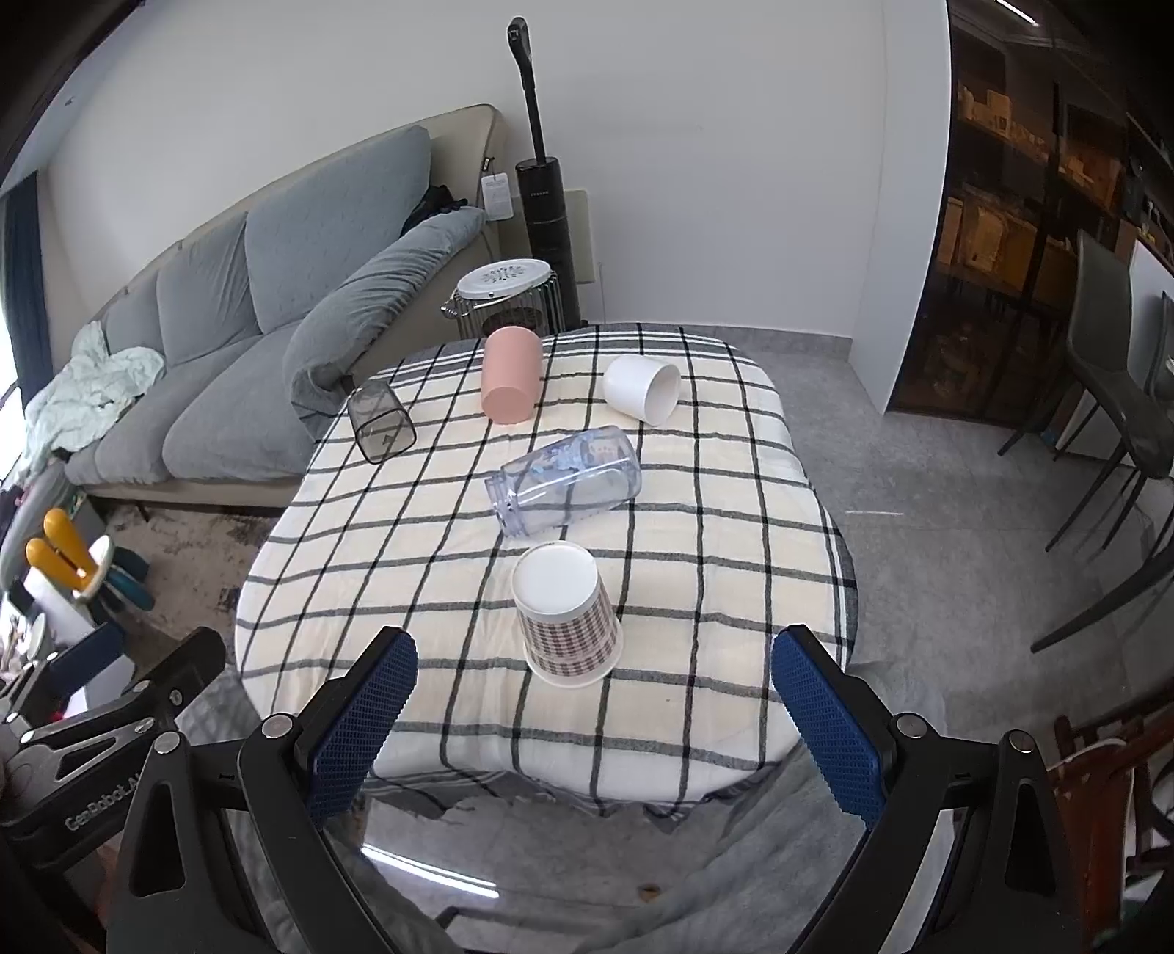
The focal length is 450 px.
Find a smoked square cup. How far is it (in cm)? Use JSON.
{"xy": [380, 424], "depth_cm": 50.0}
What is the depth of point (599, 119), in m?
0.97
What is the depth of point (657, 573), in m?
0.37
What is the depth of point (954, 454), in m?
1.09
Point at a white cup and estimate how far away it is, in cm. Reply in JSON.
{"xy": [643, 387], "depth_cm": 44.5}
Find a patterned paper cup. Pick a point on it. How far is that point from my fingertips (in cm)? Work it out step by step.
Where the fingertips would meet: pixel (595, 628), depth ≈ 12.9 cm
Patterned paper cup: pixel (569, 624), depth ≈ 25.6 cm
Forward = object depth − fingertip depth = 25.6 − 12.9 = 12.7 cm
Right of the fingertips ≈ -1.4 cm
Down from the fingertips ≈ 3.4 cm
Total distance = √(forward² + right² + down²) = √(12.7² + (-1.4)² + 3.4²) = 13.2 cm
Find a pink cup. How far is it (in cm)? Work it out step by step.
Location: (508, 375)
Opposite edges: (481, 373), (540, 378)
Apparent size = √((540 − 481)² + (378 − 373)²) = 59 px
Real size ≈ 6.9 cm
Distance from the camera = focal length × real size / apparent size = 450 × 6.9 / 59 = 52.6 cm
